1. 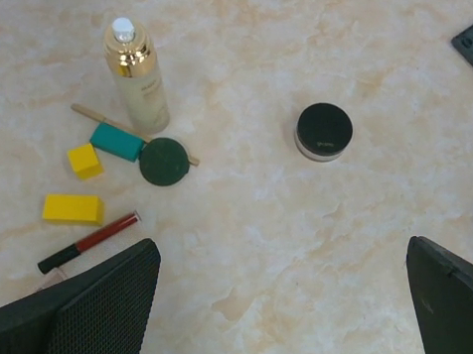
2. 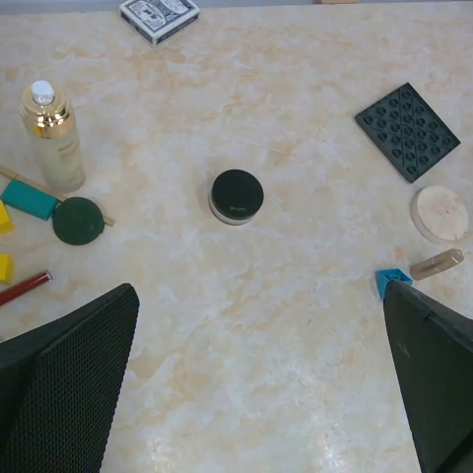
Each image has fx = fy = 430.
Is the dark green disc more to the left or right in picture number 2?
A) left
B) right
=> A
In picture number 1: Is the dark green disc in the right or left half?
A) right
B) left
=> B
